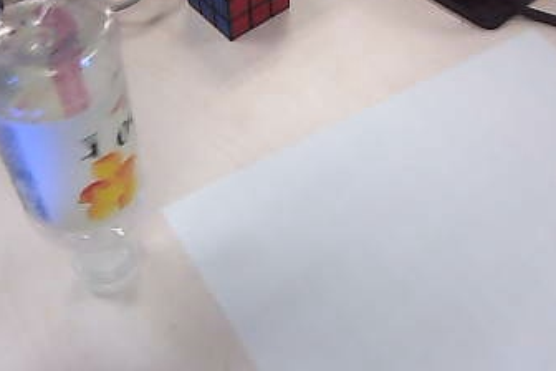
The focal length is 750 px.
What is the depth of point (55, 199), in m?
0.347
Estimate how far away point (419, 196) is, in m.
0.473
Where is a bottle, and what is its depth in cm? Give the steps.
Position in the image: (62, 138)
Opposite edges: (2, 160), (130, 107)
Size in pixels = √((130 - 2)² + (160 - 107)²) = 139 px
True size ≈ 6.1 cm
Distance from the camera = focal length · true size / size in pixels = 750 · 6.1 / 139 = 32.9 cm
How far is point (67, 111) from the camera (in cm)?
30.5
